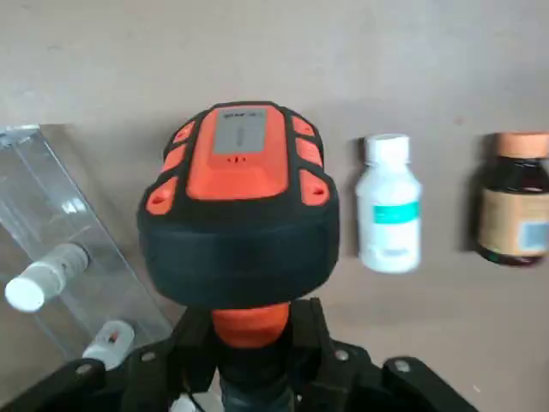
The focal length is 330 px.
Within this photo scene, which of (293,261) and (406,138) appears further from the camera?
(406,138)

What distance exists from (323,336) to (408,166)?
187 mm

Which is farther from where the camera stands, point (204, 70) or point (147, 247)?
point (204, 70)

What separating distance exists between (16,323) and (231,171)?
32.7 cm

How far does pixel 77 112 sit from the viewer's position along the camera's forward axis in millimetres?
243

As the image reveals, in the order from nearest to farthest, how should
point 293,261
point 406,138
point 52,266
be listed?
point 293,261, point 406,138, point 52,266

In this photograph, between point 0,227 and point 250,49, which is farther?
point 0,227

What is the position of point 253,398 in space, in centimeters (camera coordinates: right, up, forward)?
(-0.9, -6.9, 12.0)

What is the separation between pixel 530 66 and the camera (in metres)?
0.238

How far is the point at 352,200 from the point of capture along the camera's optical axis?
10.55 inches

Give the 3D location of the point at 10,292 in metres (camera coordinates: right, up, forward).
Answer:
(-0.185, -0.057, 0.228)

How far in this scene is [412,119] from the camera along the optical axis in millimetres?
249

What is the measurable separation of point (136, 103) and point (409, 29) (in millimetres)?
201

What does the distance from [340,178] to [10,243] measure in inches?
10.93

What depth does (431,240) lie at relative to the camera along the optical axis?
0.920 feet

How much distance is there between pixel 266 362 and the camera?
115 millimetres

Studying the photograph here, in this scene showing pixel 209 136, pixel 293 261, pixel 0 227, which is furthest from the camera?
pixel 0 227

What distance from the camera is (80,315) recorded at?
29.8cm

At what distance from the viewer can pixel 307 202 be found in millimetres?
81

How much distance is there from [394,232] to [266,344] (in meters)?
0.150

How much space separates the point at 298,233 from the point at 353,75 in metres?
0.198

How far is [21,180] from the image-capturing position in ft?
0.848

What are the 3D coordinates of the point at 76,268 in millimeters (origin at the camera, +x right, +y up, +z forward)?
(-161, -47, 265)
